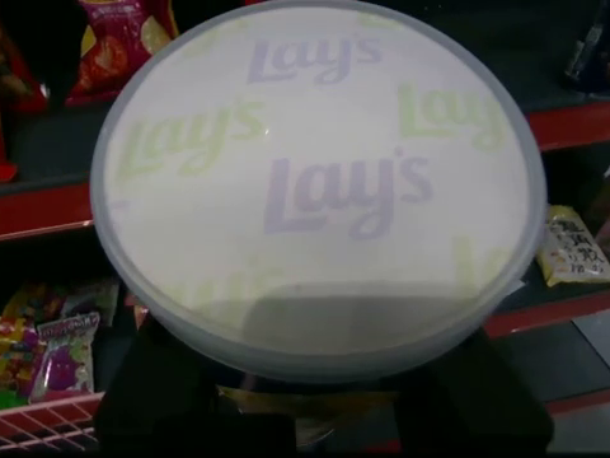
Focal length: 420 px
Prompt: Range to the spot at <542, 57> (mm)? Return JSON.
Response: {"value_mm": 545}

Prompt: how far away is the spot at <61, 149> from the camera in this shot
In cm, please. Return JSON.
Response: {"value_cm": 40.3}

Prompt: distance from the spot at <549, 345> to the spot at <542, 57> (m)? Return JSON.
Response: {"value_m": 0.916}

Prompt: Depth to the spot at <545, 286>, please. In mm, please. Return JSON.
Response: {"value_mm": 808}

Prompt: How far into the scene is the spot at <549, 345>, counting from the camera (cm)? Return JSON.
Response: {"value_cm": 119.1}

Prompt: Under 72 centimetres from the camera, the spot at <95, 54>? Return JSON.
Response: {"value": true}

